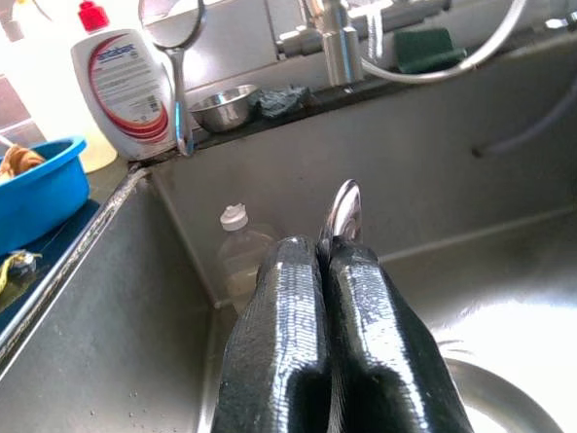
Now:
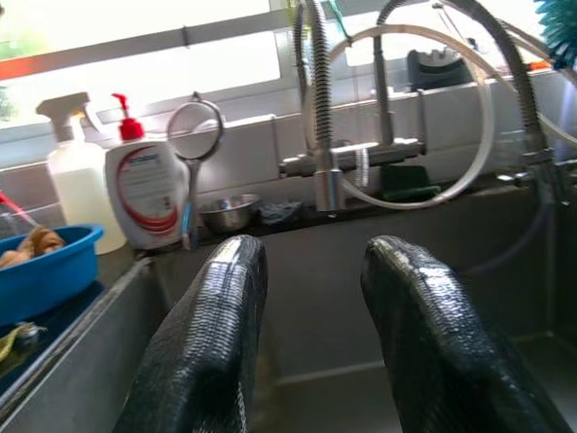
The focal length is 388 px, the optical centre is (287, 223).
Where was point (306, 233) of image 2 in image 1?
[315, 122]
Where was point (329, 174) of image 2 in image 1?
[341, 35]
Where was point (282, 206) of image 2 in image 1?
[284, 94]
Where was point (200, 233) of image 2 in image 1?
[197, 135]
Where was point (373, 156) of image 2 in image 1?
[387, 19]
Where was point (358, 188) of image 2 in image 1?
[371, 61]
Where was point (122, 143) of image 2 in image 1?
[86, 35]
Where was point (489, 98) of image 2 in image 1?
out of view
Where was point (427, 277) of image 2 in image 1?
on the gripper
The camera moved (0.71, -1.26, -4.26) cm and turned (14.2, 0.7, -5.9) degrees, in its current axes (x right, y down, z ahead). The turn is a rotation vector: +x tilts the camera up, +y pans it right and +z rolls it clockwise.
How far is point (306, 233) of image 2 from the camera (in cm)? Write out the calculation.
Same point in image 1: (315, 122)
Lens distortion: small
With the camera's turn undone = (315, 122) rotated by (-14.2, -0.7, 5.9) degrees = (314, 223)
Shift in y = 223 - 233 = -10 px
Pixels from centre = 223 - 223 = 0 px
Depth = (focal length * move down - pixels from centre * move ahead) / shift = (388 * (-1.26) - 0 * (-4.26)) / (-10) = (-488.88 - 0) / (-10) = -488.88 / (-10) = 48.9 cm
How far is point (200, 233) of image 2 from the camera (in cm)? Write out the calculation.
Same point in image 1: (197, 135)
Lens distortion: small
With the camera's turn undone = (197, 135) rotated by (-14.2, -0.7, 5.9) degrees = (199, 224)
Shift in y = 224 - 233 = -9 px, too small to triangulate
Estimated depth ~ 50.1 cm
